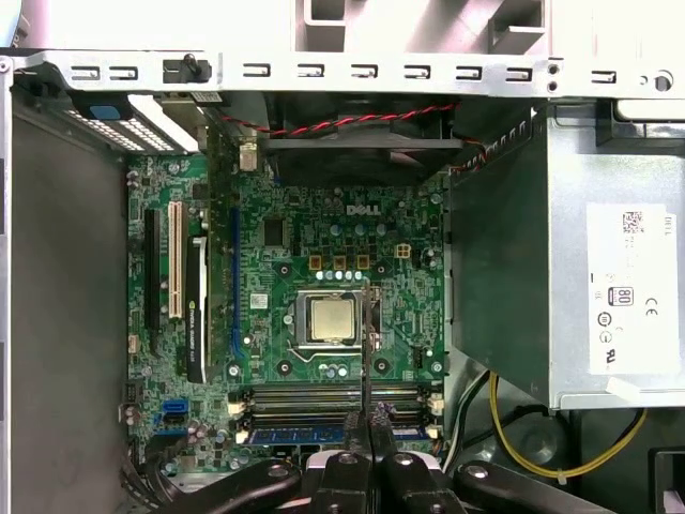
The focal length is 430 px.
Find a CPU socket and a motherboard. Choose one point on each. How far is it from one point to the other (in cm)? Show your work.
CPU socket: at (326, 313), depth: about 32.6 cm
Motherboard: at (264, 278), depth: about 33.0 cm
Offset in the image plane: about 5.5 cm
Depth offset = 33.0 - 32.6 = 0.4 cm
Total distance = sqrt(offset in the image plane^2 + depth offset^2) = sqrt(5.5^2 + 0.4^2) = 5.5 cm
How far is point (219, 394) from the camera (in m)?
0.326
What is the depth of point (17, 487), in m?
0.211
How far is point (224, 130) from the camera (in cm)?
27.3
